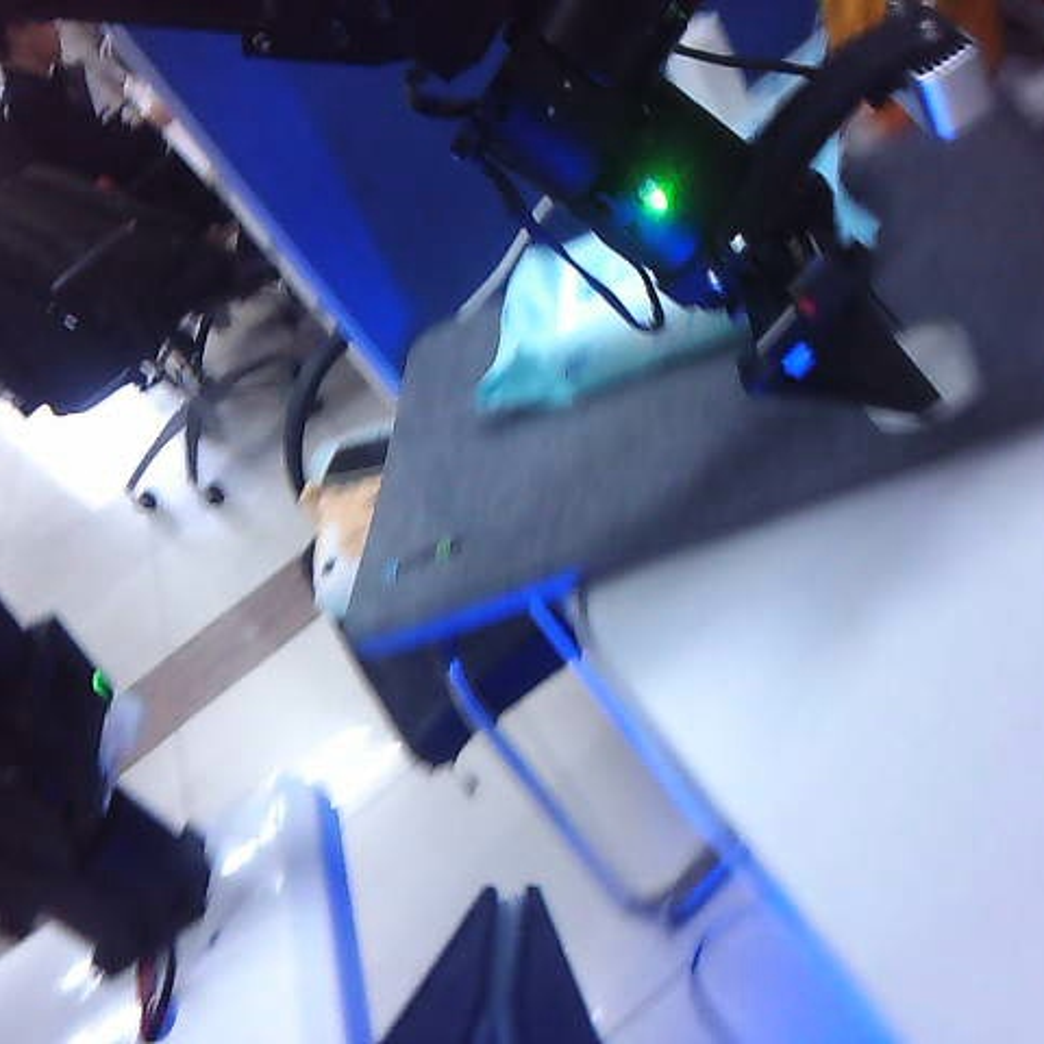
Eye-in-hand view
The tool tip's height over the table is 224 mm.
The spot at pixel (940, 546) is 0 mm above the table.
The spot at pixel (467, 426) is 25 mm above the table.
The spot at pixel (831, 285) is 126 mm above the table.
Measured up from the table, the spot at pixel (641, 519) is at 20 mm.
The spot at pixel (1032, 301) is 24 mm above the table.
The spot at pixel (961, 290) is 22 mm above the table.
